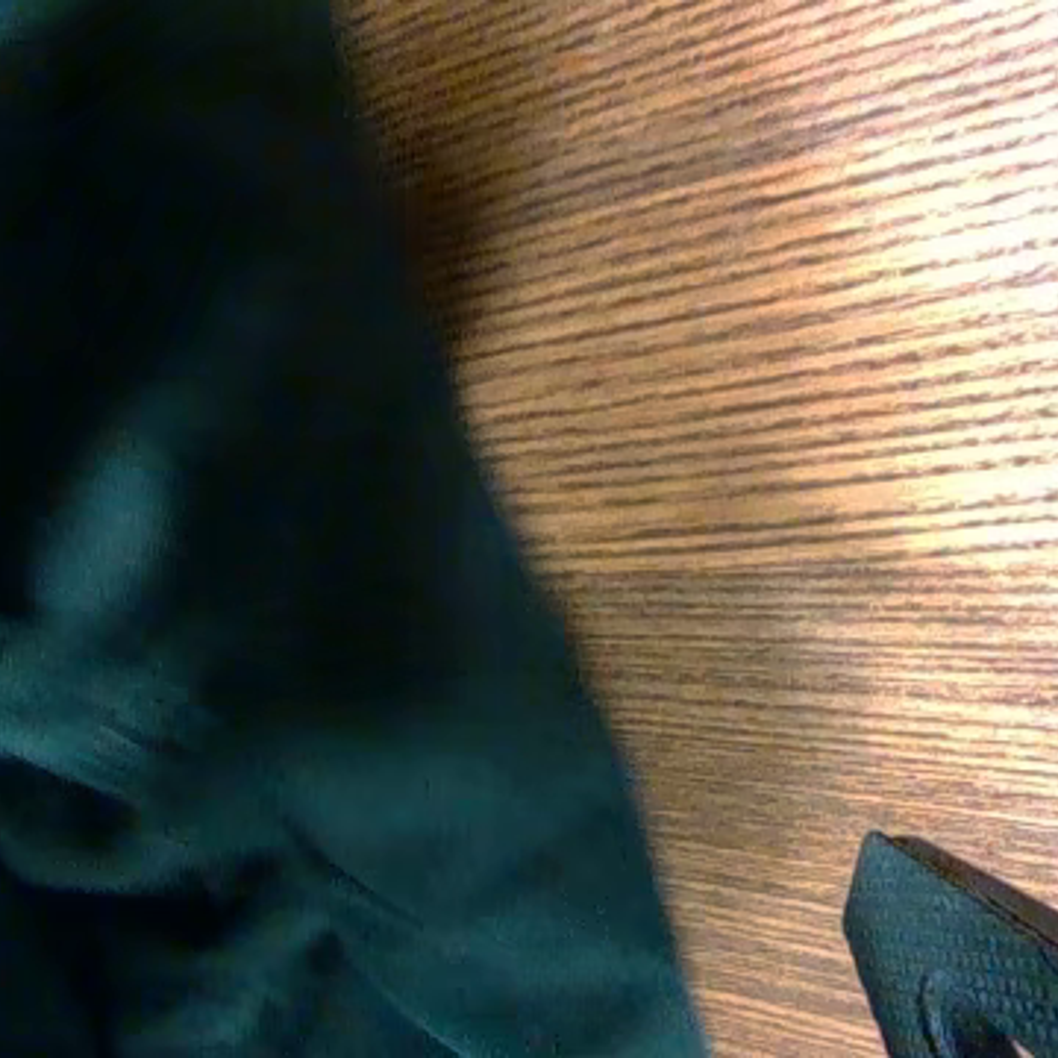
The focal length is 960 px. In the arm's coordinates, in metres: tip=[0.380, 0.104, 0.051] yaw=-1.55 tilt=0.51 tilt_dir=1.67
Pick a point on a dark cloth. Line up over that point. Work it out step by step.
Dark cloth: at (74, 442)
Spot straight below the gripper: (622, 592)
Offset right in the image ≈ -0.077 m
Offset up in the image ≈ 0.021 m
Image right, in the arm's axes = (cos(yaw), sin(yaw)) = (cos(-1.55), sin(-1.55)) = (0.021, -1.000)
Image up, in the arm's axes = (-sin(yaw), cos(yaw)) = (1.000, 0.021)
Move = offset right × image right + offset up × image up = -0.077 × (0.021, -1.000) + 0.021 × (1.000, 0.021) = (0.019, 0.077) m
Target = tip + move = (0.380, 0.104) + (0.019, 0.077) = (0.399, 0.181) m
Length of the move = √(0.019² + 0.077²) = 0.079 m
Lined up already (within 0.02 m)? 0.079 ≥ 0.02, so no
